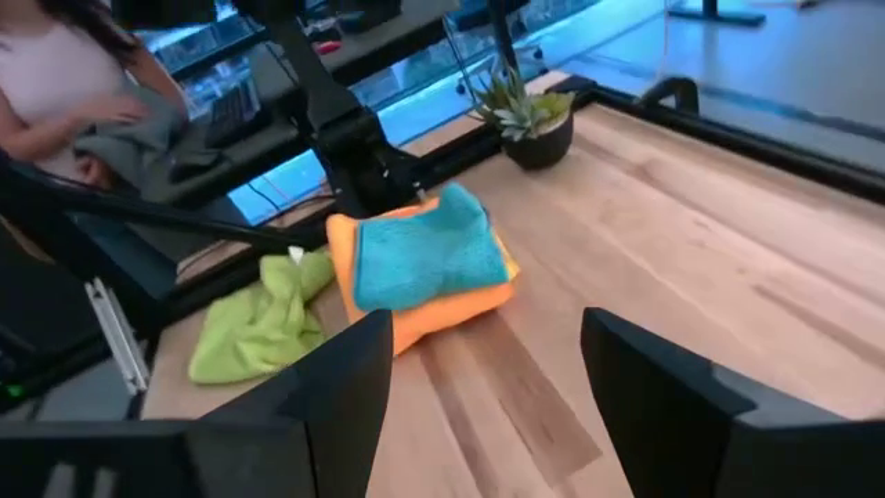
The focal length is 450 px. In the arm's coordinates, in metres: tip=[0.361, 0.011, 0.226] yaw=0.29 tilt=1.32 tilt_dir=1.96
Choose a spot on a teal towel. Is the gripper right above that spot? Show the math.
Teal towel: at (429, 255)
Spot straight below the gripper: below the picture
Gap right in the picture ≈ -0.097 m
Gap up in the picture ≈ 0.275 m
Picture right, in the arm's axes = (cos(yaw), sin(yaw)) = (cos(0.29), sin(0.29)) = (0.958, 0.286)
Picture up, in the arm's axes = (-sin(yaw), cos(yaw)) = (-0.286, 0.958)
Move = gap right · picture right + gap up · picture up = -0.097 · (0.958, 0.286) + 0.275 · (-0.286, 0.958) = (-0.172, 0.236) m
Goal = tip + move = (0.361, 0.011) + (-0.172, 0.236) = (0.189, 0.247) m
Length of the move = √((-0.172)² + 0.236²) = 0.292 m
Lined up (within 0.02 m)? 0.292 ≥ 0.02, so no
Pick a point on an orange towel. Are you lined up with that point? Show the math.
Orange towel: at (450, 310)
Spot straight below the gripper: below the picture
Gap right in the picture ≈ -0.087 m
Gap up in the picture ≈ 0.225 m
Picture right, in the arm's axes = (cos(yaw), sin(yaw)) = (cos(0.29), sin(0.29)) = (0.958, 0.286)
Picture up, in the arm's axes = (-sin(yaw), cos(yaw)) = (-0.286, 0.958)
Move = gap right · picture right + gap up · picture up = -0.087 · (0.958, 0.286) + 0.225 · (-0.286, 0.958) = (-0.148, 0.191) m
Goal = tip + move = (0.361, 0.011) + (-0.148, 0.191) = (0.213, 0.202) m
Length of the move = √((-0.148)² + 0.191²) = 0.242 m
Lined up (within 0.02 m)? 0.242 ≥ 0.02, so no
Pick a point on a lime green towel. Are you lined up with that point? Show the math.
Lime green towel: at (263, 332)
Spot straight below the gripper: below the picture
Gap right in the picture ≈ -0.308 m
Gap up in the picture ≈ 0.269 m
Picture right, in the arm's axes = (cos(yaw), sin(yaw)) = (cos(0.29), sin(0.29)) = (0.958, 0.286)
Picture up, in the arm's axes = (-sin(yaw), cos(yaw)) = (-0.286, 0.958)
Move = gap right · picture right + gap up · picture up = -0.308 · (0.958, 0.286) + 0.269 · (-0.286, 0.958) = (-0.372, 0.170) m
Goal = tip + move = (0.361, 0.011) + (-0.372, 0.170) = (-0.011, 0.181) m
Length of the move = √((-0.372)² + 0.170²) = 0.409 m
Lined up (within 0.02 m)? 0.409 ≥ 0.02, so no
